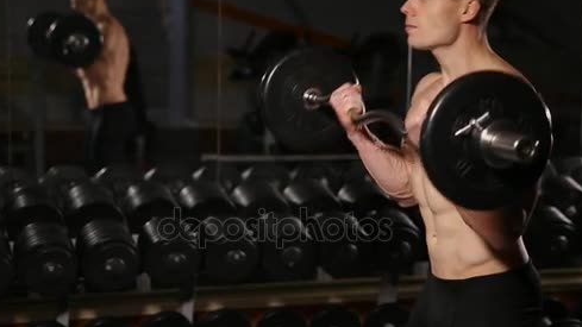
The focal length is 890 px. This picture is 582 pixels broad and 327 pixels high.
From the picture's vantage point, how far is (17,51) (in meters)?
4.27

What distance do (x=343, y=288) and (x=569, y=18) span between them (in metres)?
2.42

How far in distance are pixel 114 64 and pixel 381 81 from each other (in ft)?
4.90

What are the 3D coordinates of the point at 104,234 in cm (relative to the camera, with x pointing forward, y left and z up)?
(297, 63, -24)

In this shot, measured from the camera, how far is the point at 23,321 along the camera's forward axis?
10.3 ft

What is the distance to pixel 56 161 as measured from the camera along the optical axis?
4371mm

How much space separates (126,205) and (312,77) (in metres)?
1.51

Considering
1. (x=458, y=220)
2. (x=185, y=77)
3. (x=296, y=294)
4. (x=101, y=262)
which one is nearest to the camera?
(x=458, y=220)

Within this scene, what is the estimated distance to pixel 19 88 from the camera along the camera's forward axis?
4.31 meters

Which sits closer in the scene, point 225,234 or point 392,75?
point 225,234

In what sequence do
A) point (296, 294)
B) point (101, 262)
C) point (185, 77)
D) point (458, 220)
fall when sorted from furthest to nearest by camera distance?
point (185, 77)
point (296, 294)
point (101, 262)
point (458, 220)

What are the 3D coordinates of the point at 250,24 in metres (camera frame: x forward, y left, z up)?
(4.89, 0.22, 0.77)

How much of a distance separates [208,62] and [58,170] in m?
1.17

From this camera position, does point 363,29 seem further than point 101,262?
Yes

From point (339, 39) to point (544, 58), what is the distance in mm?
1173

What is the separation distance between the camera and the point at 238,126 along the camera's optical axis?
4841 mm

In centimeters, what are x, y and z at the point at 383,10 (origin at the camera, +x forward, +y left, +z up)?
(500, -52, 86)

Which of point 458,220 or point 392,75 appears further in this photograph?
point 392,75

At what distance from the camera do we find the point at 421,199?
200 cm

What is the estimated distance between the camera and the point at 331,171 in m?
4.28

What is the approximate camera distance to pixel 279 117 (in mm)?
2184

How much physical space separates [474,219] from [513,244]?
0.42ft

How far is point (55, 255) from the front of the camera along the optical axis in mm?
2879
